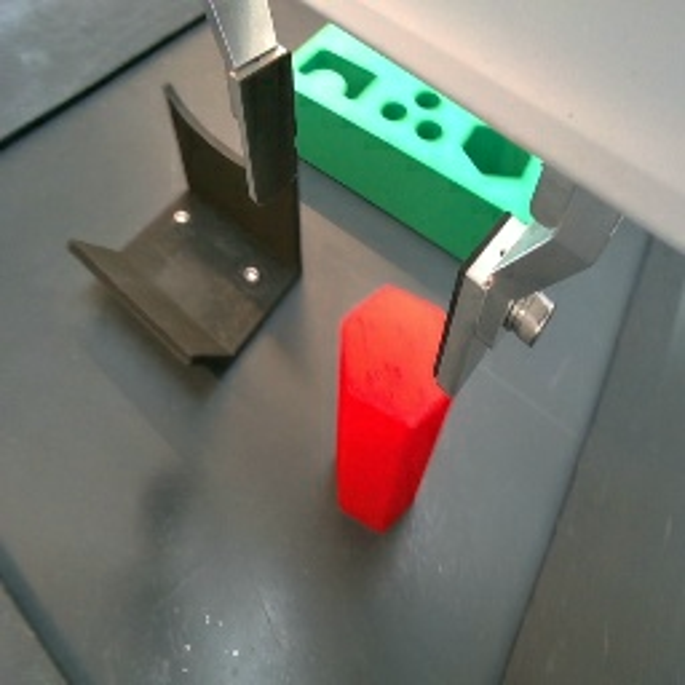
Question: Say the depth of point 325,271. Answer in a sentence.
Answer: The range from the camera to point 325,271 is 32.2 centimetres.

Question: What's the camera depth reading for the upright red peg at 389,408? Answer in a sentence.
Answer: The range from the camera to the upright red peg at 389,408 is 15.7 centimetres.

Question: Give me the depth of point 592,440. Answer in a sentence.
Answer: Point 592,440 appears at a camera distance of 25.2 centimetres.

